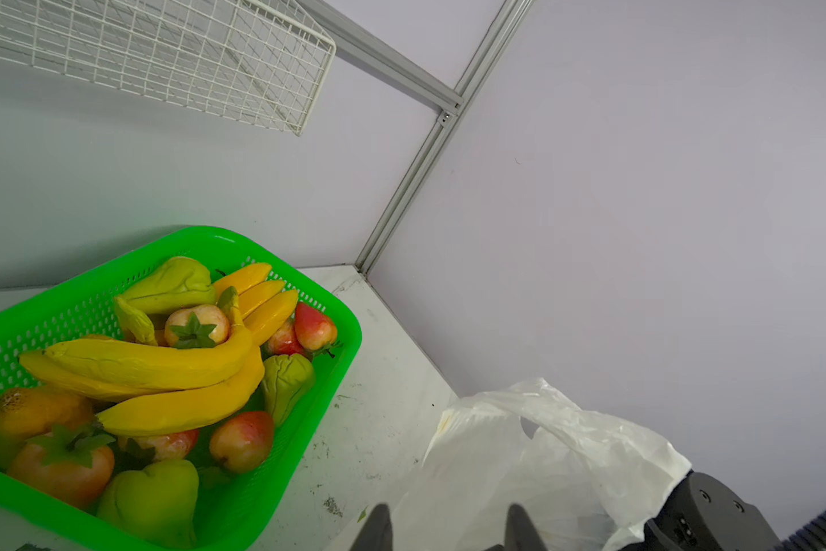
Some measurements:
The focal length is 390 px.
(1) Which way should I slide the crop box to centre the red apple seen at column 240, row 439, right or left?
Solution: Left.
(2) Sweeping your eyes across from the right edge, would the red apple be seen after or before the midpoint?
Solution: After.
